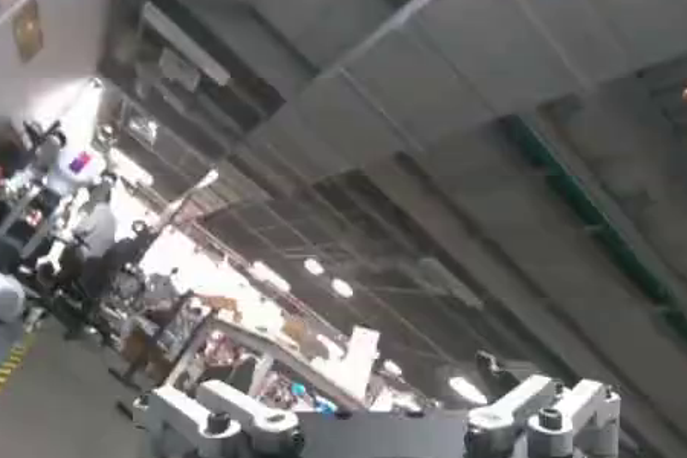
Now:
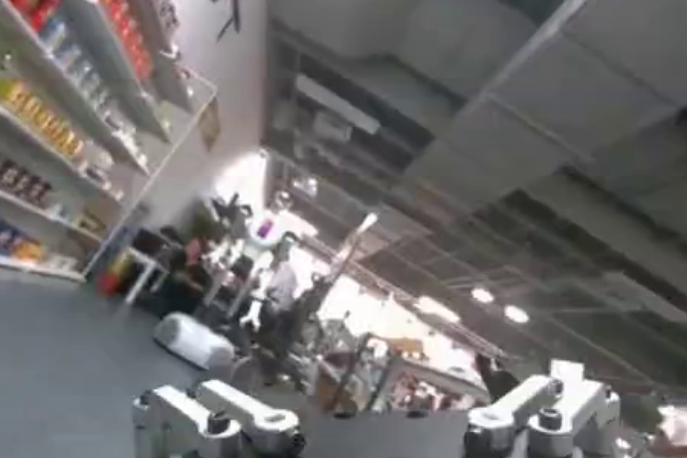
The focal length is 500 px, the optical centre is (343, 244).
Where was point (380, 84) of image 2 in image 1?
[236, 35]
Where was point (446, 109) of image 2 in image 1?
[299, 75]
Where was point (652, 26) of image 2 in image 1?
[486, 36]
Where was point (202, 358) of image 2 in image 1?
out of view
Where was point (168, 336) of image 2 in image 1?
out of view
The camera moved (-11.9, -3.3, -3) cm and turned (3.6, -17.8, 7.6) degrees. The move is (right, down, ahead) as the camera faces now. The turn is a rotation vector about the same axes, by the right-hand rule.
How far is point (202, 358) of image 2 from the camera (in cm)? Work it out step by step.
Same point in image 1: out of view, so can't triangulate
Estimated depth ≈ 348.0 cm
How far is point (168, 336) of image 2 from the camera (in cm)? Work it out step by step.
Same point in image 1: out of view, so can't triangulate
Estimated depth ≈ 352.6 cm
